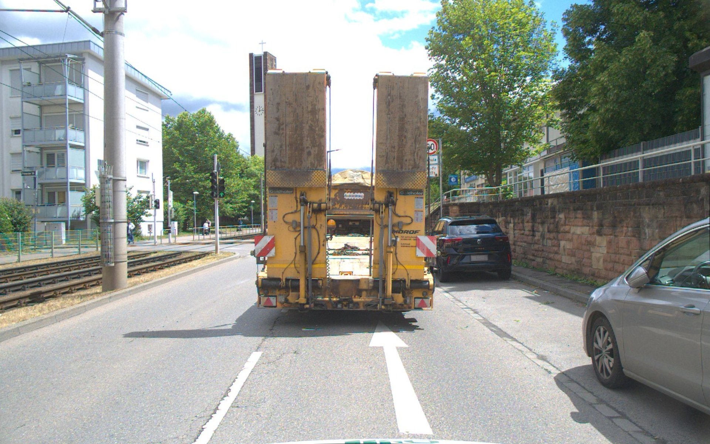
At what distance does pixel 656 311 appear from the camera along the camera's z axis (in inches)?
183

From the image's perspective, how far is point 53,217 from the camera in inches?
1694

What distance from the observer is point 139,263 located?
22.8 m

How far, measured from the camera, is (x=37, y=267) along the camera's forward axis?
21.4m

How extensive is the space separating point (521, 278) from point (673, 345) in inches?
401

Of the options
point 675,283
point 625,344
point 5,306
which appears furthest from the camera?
point 5,306

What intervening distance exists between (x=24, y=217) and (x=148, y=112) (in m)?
25.9

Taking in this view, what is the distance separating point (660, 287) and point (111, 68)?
38.6 ft

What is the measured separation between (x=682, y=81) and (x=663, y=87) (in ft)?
8.19

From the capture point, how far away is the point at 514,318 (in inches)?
363

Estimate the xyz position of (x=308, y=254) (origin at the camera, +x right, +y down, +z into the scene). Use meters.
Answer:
(-0.72, 0.47, 8.31)

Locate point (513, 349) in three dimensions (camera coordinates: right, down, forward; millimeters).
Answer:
(1833, 1498, 7190)

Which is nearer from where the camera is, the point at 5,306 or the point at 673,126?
the point at 5,306

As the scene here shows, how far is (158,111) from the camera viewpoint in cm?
5399

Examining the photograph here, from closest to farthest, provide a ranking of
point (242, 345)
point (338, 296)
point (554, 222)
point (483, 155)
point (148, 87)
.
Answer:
point (242, 345)
point (338, 296)
point (554, 222)
point (483, 155)
point (148, 87)

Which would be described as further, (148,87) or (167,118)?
(167,118)

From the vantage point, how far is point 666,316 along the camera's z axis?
449 cm

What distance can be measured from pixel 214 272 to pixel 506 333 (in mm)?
10870

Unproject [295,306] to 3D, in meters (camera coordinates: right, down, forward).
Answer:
(-0.94, 1.21, 8.59)

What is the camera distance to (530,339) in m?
7.64

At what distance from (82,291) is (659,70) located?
15.0 metres

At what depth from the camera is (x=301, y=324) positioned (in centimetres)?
878
